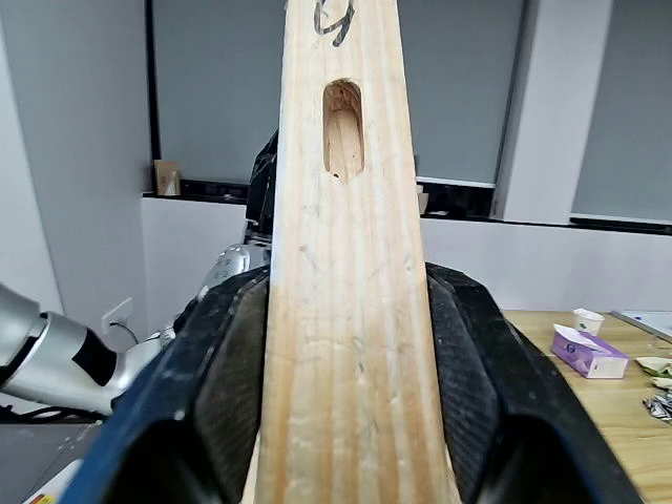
depth at pixel (381, 133) = 9.4 cm.
pixel (320, 148) distance from lens = 9.3 cm.
pixel (85, 408) farther than pixel (354, 131) by = 18.8 cm.
distance from camera to pixel (355, 88) = 10.0 cm.
viewer distance to pixel (318, 121) = 9.6 cm.
